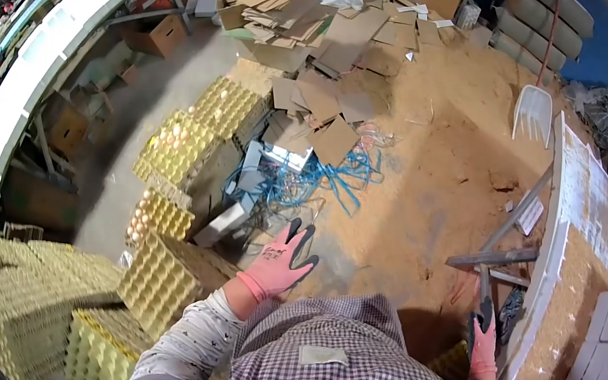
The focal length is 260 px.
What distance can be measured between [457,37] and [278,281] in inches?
98.87

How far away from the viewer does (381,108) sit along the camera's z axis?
5.234 feet

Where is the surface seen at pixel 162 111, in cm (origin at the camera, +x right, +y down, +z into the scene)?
(-103.8, -56.9, 165.7)

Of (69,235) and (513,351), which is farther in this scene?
(69,235)

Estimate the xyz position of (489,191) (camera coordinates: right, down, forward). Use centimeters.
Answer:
(126.2, 1.7, 147.0)

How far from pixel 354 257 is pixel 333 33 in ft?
4.990

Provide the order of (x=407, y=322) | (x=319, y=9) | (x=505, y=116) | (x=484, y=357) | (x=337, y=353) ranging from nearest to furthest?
(x=337, y=353), (x=484, y=357), (x=319, y=9), (x=407, y=322), (x=505, y=116)

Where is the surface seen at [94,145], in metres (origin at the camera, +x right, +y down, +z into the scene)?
(-1.680, -0.347, 1.584)

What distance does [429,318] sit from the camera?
1219 mm

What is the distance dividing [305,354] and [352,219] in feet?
3.922

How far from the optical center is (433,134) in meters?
1.564

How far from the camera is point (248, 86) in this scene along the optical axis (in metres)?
1.300

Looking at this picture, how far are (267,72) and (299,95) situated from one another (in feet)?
0.727

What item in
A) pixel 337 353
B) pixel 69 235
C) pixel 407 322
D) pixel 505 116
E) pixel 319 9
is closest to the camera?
pixel 337 353

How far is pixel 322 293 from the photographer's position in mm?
1295

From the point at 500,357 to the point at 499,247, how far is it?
46.00 inches

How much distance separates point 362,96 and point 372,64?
29.9 cm

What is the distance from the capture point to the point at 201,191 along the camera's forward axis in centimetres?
120.6

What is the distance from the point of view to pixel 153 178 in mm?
1183

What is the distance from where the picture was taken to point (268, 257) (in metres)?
0.418

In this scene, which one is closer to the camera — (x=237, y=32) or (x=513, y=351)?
(x=513, y=351)

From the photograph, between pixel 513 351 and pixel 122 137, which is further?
pixel 122 137

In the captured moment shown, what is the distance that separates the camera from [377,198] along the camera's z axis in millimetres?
1454
